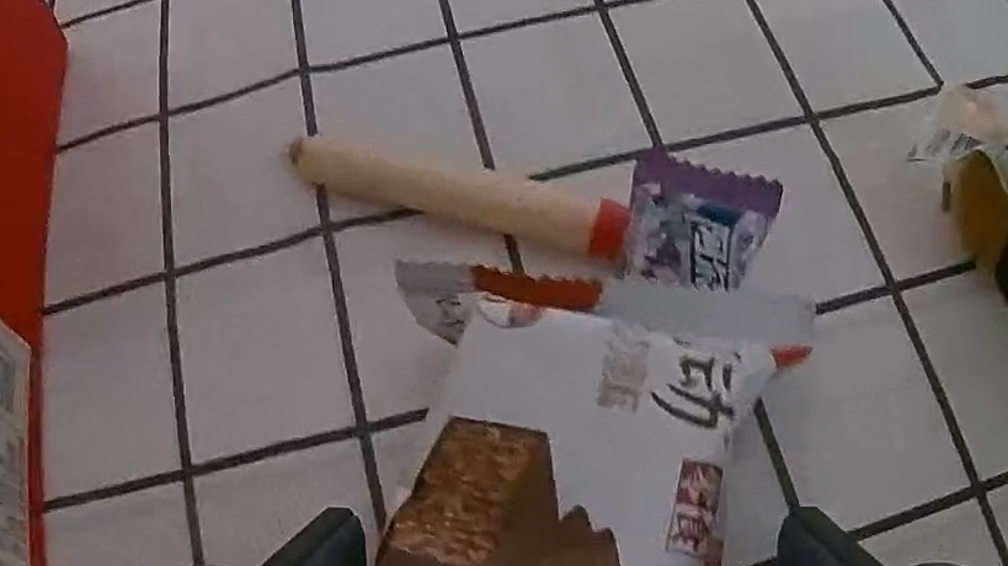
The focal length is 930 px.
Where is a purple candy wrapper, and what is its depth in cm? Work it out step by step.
Location: (702, 227)
Edge pixels: (631, 208), (761, 244)
Size in the image = √((761 - 631)² + (244 - 208)²) = 135 px
True size ≈ 2.6 cm
Depth = focal length · true size / size in the image = 930 · 2.6 / 135 = 17.9 cm
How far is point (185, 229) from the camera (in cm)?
19.5
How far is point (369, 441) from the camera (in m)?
0.174
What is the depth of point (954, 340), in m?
0.183
